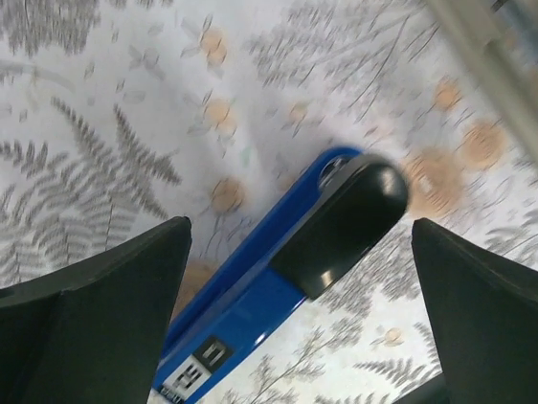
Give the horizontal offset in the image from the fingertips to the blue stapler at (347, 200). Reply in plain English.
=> The sideways correction needed to align the end effector with the blue stapler at (347, 200) is 0.8 in right.
